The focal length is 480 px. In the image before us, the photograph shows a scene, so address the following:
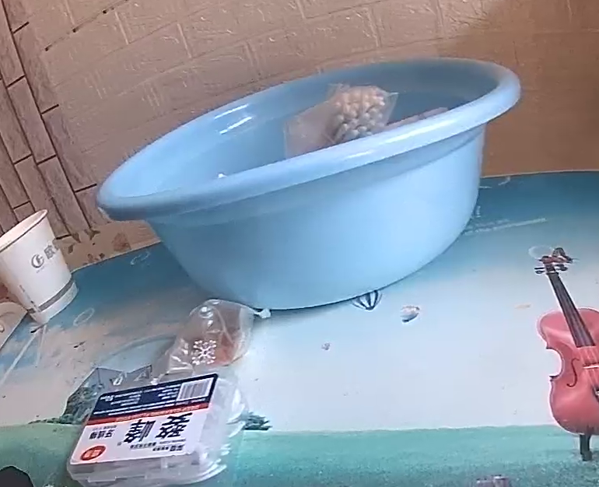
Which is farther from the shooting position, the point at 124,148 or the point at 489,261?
the point at 124,148

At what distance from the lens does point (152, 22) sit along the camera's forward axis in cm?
73.6

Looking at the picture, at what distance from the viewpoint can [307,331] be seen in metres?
0.25

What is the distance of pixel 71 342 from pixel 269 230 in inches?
8.56

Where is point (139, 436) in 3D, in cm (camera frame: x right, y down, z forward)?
(-6.9, 7.5, 17.9)

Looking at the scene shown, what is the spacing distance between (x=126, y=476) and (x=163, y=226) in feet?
0.39

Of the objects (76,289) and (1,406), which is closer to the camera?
(1,406)

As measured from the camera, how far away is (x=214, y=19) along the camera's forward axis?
2.355ft

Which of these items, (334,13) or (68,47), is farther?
(68,47)

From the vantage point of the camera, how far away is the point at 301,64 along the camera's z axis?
73.4 cm

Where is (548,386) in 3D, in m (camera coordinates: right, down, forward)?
(0.099, 0.054, 0.165)

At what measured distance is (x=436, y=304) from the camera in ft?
0.76

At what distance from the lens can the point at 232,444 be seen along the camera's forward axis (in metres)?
0.19

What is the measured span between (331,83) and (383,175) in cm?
21.4

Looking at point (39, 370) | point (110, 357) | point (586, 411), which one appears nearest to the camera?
point (586, 411)

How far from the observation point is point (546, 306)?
0.680 ft

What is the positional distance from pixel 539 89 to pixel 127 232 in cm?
82.7

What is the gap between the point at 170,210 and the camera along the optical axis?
19.3 cm

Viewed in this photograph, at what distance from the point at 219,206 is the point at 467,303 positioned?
12.8 cm

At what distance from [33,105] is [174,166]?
72.7 centimetres

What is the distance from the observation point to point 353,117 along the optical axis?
225 mm

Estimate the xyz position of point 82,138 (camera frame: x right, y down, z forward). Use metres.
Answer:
(-0.438, -0.233, 0.881)

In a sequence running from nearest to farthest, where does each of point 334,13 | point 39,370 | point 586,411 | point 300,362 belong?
point 586,411 < point 300,362 < point 39,370 < point 334,13
